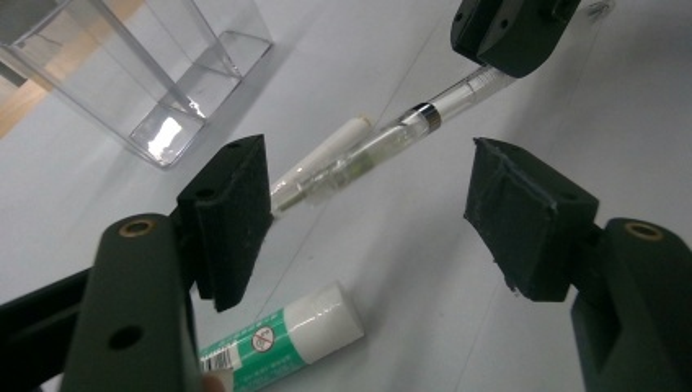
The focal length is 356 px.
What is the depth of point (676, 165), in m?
0.158
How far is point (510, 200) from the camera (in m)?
0.090
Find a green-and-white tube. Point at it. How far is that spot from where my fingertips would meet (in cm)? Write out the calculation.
Where the fingertips would meet: at (361, 180), depth ≈ 10.8 cm
Green-and-white tube: at (286, 335), depth ≈ 14.0 cm
Ahead = object depth − fingertip depth = 14.0 − 10.8 = 3.2 cm
Right of the fingertips ≈ -2.8 cm
Down from the fingertips ≈ 6.0 cm
Total distance = √(ahead² + right² + down²) = √(3.2² + (-2.8)² + 6.0²) = 7.4 cm
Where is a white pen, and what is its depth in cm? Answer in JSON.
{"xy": [322, 154], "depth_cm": 19.5}
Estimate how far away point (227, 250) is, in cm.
8.1
